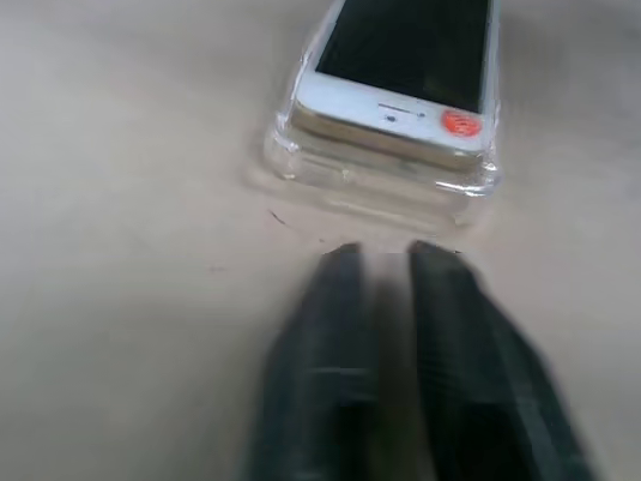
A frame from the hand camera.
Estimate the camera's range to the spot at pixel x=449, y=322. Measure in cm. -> ~7 cm
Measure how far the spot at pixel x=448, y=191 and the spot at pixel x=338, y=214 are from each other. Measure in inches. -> ~1 in
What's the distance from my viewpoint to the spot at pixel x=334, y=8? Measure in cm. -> ~14 cm
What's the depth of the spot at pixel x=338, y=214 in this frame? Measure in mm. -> ~116 mm
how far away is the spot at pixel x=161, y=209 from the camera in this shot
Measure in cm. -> ~11 cm
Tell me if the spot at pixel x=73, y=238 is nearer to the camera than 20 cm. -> yep
